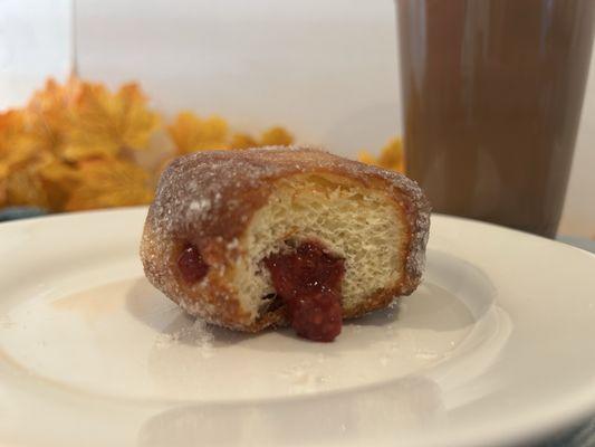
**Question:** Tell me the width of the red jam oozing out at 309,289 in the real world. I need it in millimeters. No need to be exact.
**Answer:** 18 mm

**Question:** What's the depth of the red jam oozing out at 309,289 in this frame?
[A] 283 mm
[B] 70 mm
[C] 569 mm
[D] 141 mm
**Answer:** [A]

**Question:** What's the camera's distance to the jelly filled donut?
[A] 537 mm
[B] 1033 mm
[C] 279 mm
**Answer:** [C]

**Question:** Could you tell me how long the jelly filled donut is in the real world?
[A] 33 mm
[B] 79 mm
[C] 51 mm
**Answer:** [B]

